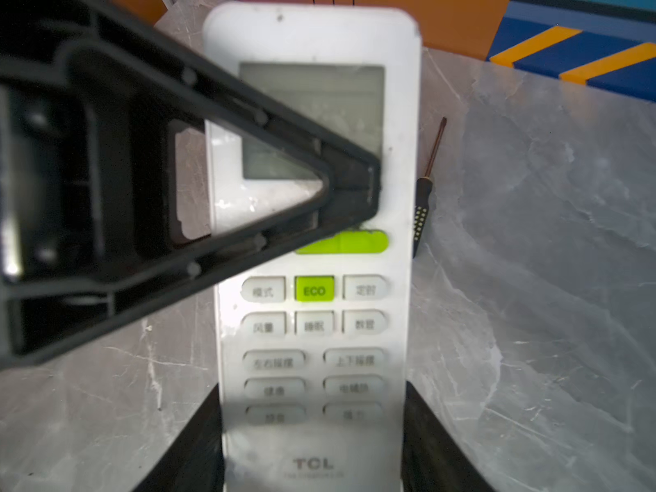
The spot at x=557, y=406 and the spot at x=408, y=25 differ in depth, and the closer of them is the spot at x=408, y=25.
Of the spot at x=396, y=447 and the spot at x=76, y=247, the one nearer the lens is the spot at x=76, y=247.
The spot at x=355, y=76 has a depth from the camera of 6.8 cm.
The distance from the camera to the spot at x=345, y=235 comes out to 7.3 cm.
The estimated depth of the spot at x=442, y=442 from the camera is 6.9 cm.
